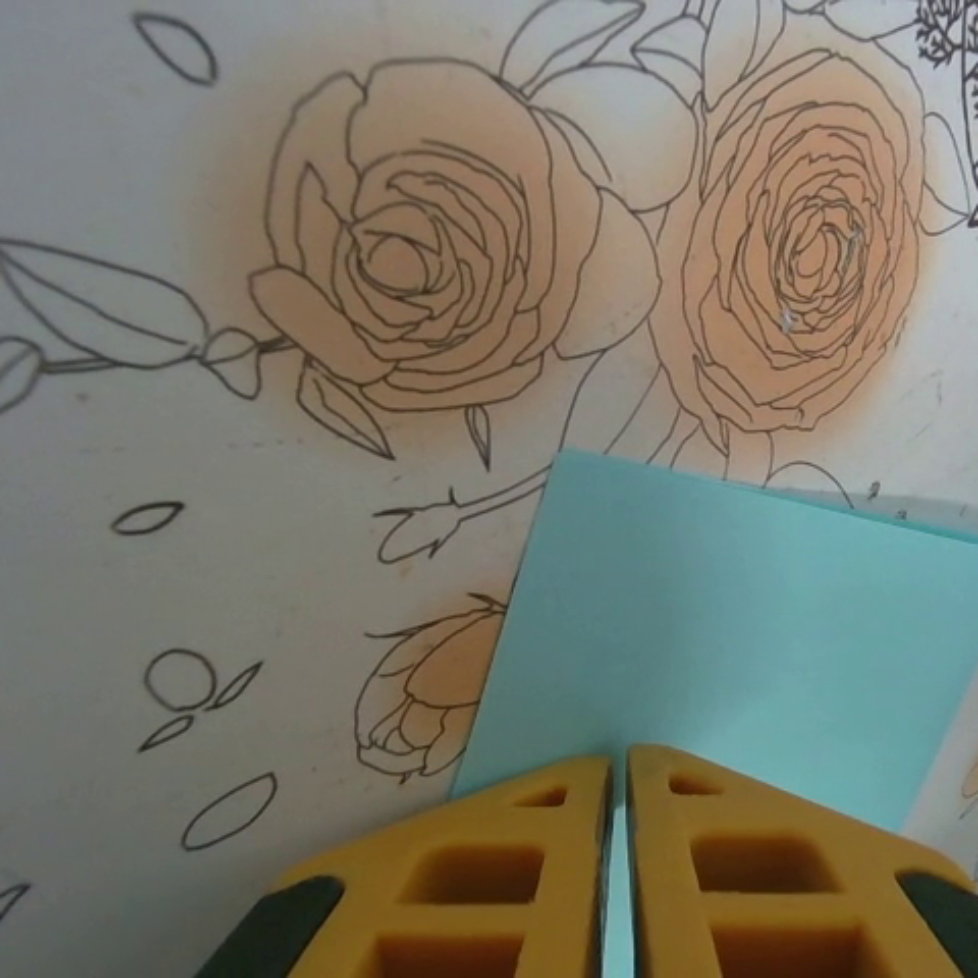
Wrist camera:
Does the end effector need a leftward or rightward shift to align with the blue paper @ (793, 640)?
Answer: right
